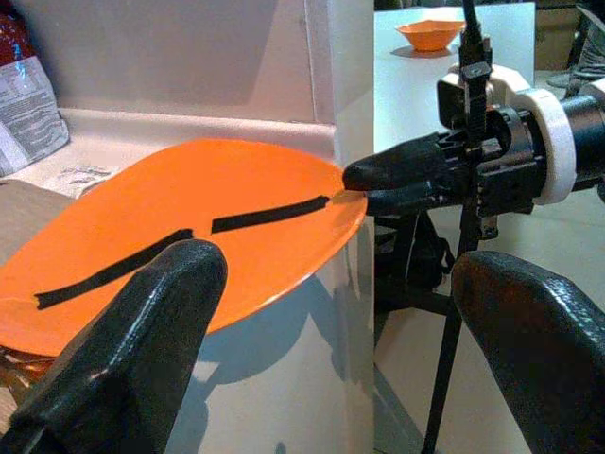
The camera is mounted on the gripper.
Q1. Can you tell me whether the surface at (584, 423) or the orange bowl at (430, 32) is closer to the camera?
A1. The surface at (584, 423).

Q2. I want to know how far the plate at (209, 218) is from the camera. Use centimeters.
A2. 26.7 cm.

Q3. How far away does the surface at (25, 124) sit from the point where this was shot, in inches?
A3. 16.4 in.

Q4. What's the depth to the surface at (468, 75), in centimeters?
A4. 19.3 cm.

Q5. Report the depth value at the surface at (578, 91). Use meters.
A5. 0.209 m.

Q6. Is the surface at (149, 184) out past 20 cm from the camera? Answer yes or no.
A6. Yes.

